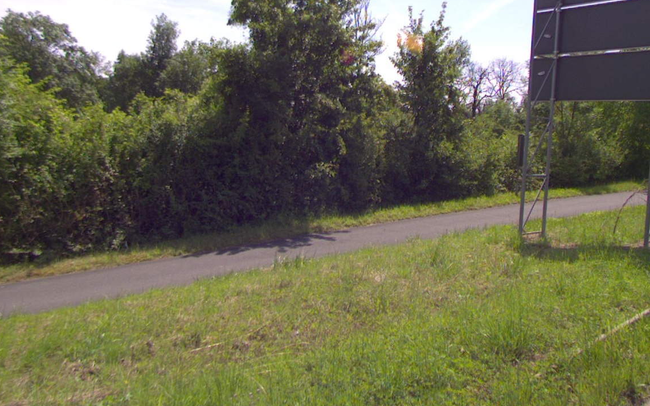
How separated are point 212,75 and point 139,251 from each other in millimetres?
4129

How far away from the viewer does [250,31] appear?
15745 millimetres

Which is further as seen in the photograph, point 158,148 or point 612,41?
point 158,148

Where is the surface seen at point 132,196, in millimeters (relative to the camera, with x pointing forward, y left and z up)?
(11601, 3939, 145)

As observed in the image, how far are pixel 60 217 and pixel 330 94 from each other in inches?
284

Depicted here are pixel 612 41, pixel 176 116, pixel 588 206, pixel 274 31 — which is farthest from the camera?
pixel 588 206

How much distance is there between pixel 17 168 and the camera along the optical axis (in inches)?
420

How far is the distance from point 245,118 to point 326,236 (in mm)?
2991

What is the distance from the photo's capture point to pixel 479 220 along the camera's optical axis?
13508 millimetres

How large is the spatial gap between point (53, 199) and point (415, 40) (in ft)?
37.2

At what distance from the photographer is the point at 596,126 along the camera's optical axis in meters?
25.1

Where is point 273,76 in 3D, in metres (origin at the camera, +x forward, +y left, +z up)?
(13.15, 1.22, 2.88)

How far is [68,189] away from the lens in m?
11.1

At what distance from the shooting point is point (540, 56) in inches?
391

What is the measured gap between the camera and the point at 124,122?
41.6 feet

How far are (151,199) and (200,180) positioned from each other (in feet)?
4.17

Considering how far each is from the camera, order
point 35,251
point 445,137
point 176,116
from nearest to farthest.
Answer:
1. point 35,251
2. point 176,116
3. point 445,137

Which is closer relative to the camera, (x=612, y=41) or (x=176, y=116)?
(x=612, y=41)

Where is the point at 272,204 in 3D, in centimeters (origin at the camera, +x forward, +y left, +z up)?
(1319, 121, -2)

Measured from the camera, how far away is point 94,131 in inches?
436

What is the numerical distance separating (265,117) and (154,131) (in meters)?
2.82

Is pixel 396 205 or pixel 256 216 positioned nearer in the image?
pixel 256 216

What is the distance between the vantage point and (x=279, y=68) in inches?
528
